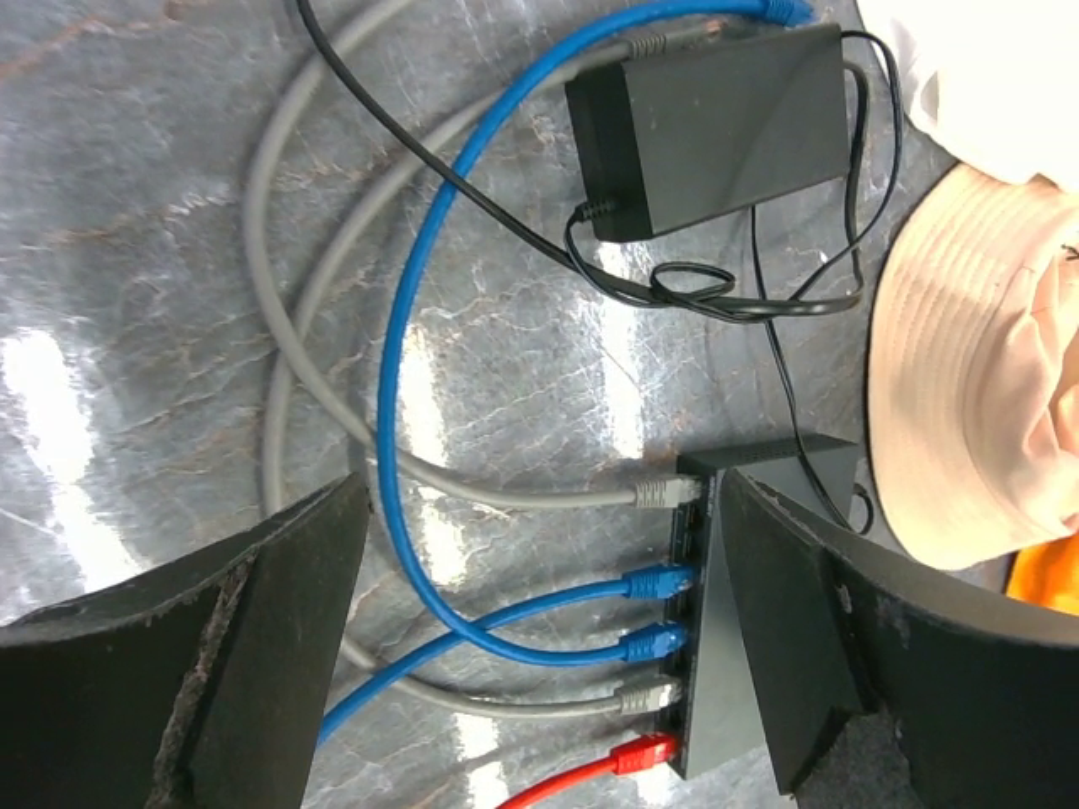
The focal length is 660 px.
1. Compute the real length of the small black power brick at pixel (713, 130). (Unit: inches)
4.3 inches
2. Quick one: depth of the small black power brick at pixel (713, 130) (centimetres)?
23.0 centimetres
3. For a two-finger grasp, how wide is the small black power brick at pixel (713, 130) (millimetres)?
56 millimetres
